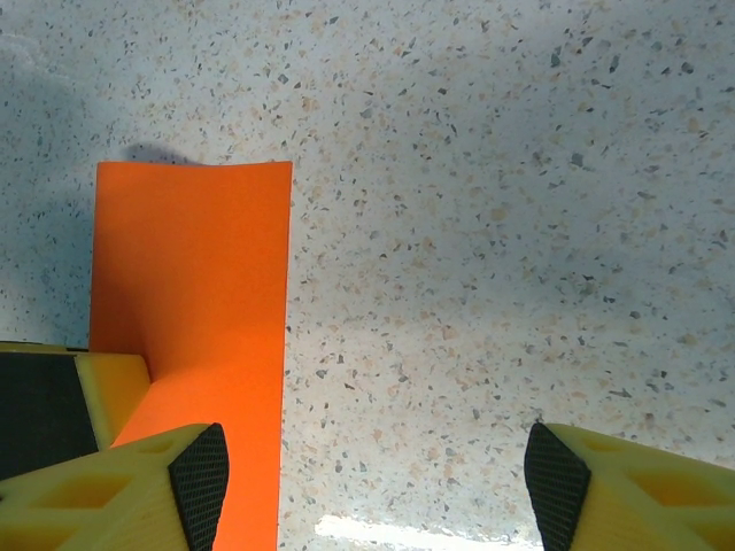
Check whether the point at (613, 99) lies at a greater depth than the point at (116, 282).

nope

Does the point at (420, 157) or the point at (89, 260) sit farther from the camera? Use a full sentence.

Ranking the point at (420, 157) and the point at (89, 260) by depth, the farther comes out as the point at (89, 260).

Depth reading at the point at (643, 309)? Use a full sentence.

From where the picture was taken, the point at (643, 309) is about 4.9 inches away.

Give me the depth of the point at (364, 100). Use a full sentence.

The point at (364, 100) lies at roughly 6.3 inches from the camera.

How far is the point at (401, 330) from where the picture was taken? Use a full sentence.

The point at (401, 330) is at a depth of 6.0 inches.

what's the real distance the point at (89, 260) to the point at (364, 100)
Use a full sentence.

The Euclidean distance from the point at (89, 260) to the point at (364, 100) measures 6.2 inches.

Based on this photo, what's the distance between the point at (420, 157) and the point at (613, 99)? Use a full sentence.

The actual distance between the point at (420, 157) and the point at (613, 99) is close to 2.3 inches.

